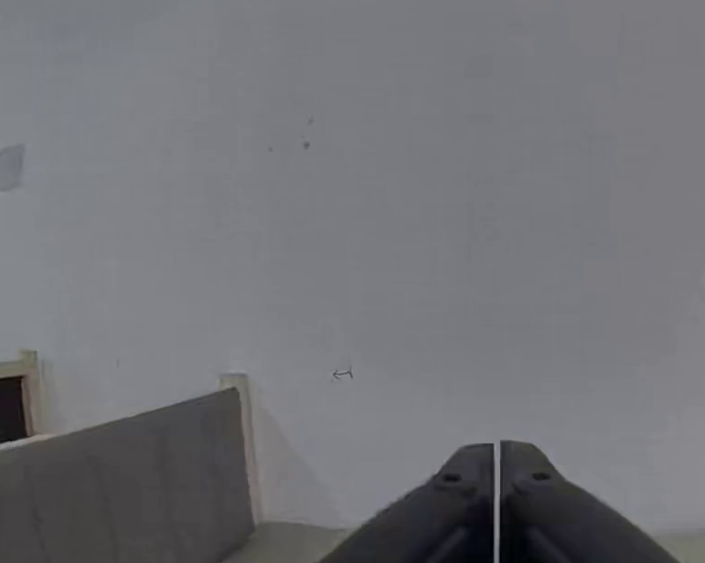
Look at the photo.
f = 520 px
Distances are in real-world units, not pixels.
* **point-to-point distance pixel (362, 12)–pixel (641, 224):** 0.86 m.
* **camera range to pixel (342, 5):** 1.23 m.
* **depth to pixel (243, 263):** 1.31 m.
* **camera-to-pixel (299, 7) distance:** 1.27 m.
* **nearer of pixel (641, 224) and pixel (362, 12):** Pixel (641, 224).
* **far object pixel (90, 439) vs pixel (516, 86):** Pixel (516, 86).
